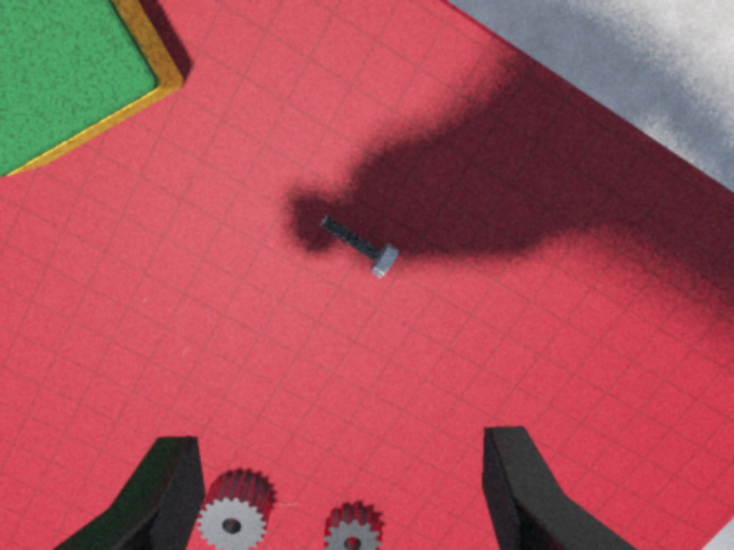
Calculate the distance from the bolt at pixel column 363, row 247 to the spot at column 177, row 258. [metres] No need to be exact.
0.08 metres

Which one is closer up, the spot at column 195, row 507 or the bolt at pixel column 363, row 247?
the spot at column 195, row 507

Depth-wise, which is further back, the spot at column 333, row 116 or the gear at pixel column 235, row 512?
the gear at pixel column 235, row 512

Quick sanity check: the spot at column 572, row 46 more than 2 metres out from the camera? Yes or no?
no

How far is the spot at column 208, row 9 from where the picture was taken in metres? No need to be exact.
0.22 metres

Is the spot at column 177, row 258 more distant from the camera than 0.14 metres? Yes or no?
yes

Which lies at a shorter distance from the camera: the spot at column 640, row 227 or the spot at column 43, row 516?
the spot at column 640, row 227

